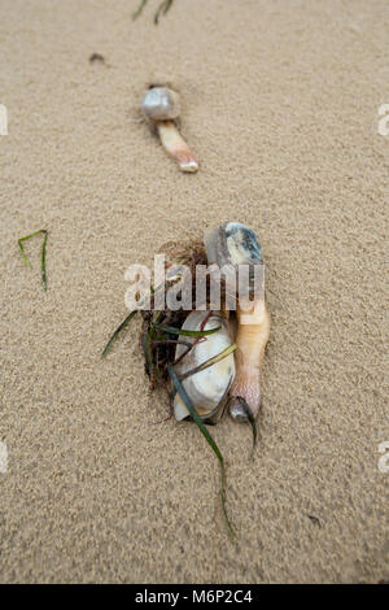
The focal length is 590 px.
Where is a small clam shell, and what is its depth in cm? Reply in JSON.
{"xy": [209, 378], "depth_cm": 37.1}
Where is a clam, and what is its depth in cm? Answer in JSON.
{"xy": [248, 313], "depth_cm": 39.8}
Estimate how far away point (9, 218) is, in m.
0.460
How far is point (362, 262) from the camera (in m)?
0.435
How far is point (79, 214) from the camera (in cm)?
45.9
